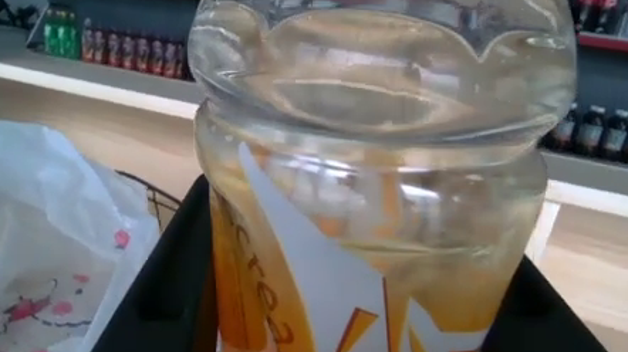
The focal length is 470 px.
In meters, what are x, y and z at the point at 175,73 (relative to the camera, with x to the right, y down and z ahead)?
(-0.589, -0.435, 1.951)

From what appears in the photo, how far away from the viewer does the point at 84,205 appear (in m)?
0.396

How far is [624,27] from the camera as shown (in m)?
1.562

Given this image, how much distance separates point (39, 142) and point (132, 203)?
0.098m

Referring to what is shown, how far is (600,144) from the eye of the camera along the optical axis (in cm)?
166.7

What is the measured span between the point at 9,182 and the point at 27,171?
0.058ft

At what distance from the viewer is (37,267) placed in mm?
414

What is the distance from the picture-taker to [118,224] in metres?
0.387

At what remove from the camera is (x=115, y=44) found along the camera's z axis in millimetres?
1927

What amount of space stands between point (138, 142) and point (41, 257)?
0.282 metres

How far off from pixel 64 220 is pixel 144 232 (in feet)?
0.337

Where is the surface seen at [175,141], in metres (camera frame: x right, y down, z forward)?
(-0.197, -0.049, 0.648)

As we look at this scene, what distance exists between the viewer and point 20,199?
393mm

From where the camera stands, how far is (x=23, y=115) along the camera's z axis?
68.8 cm

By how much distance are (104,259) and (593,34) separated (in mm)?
1659

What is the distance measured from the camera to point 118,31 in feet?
6.315

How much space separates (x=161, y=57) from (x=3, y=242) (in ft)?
5.492

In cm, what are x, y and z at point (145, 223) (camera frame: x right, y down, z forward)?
(-13.6, 3.9, 36.5)
